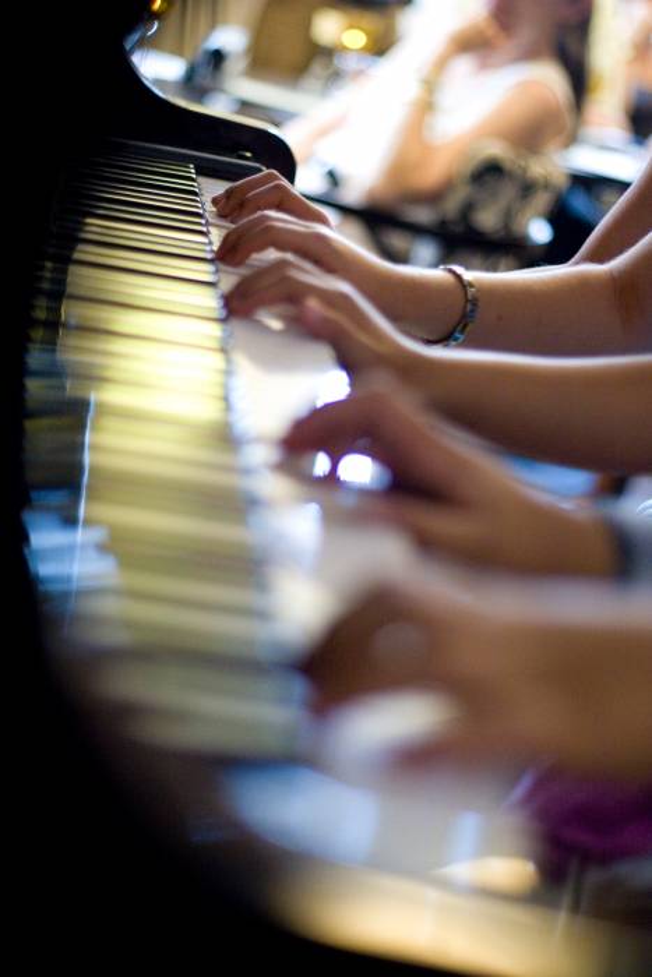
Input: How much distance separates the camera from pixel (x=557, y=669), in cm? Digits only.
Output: 154.5
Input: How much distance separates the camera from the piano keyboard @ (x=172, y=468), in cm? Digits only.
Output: 166.4
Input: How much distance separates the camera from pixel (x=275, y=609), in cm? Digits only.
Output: 156.4
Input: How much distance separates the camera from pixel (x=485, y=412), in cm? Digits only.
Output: 200.2
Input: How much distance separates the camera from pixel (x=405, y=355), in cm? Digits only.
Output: 196.2
